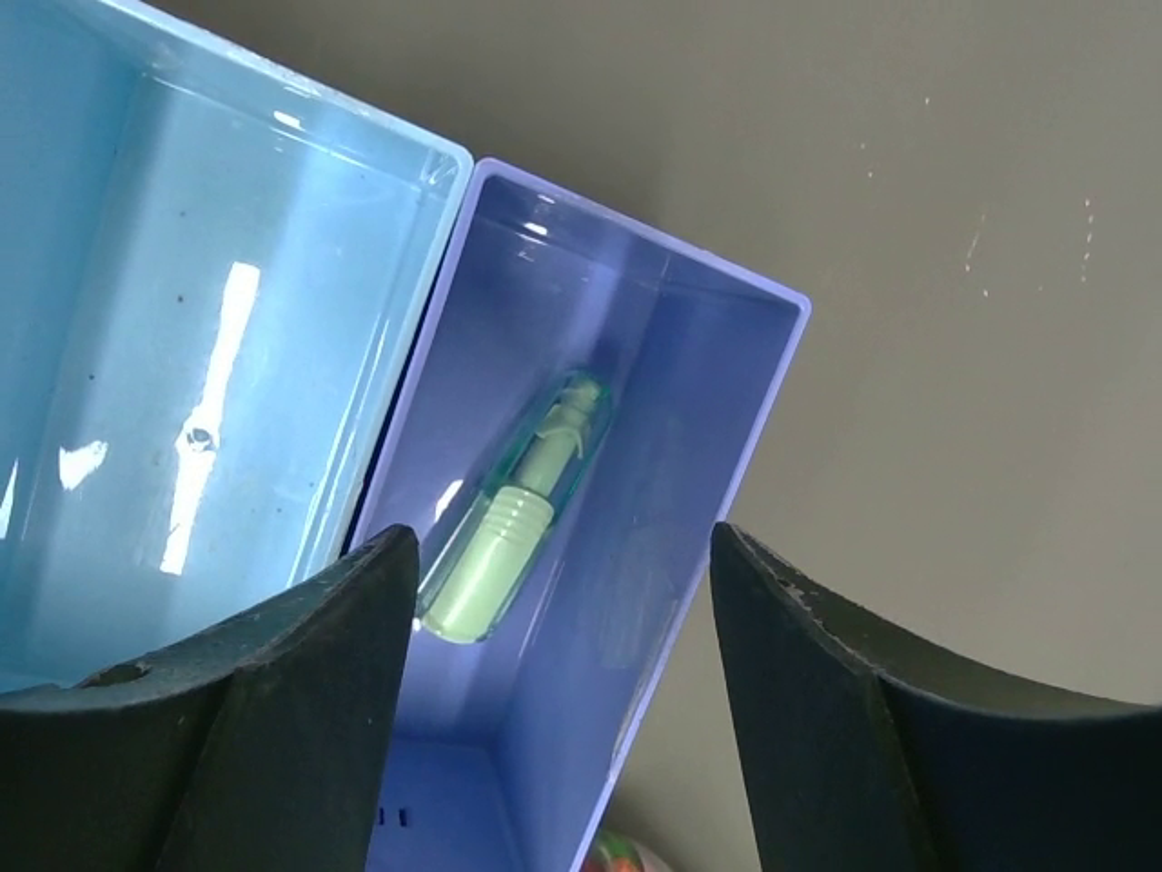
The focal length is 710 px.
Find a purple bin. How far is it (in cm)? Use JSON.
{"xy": [518, 722], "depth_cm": 21.6}
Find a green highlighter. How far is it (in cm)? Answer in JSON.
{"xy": [478, 573], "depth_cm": 19.9}
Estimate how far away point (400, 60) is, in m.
0.18
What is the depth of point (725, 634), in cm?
13.2
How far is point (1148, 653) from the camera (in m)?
0.32
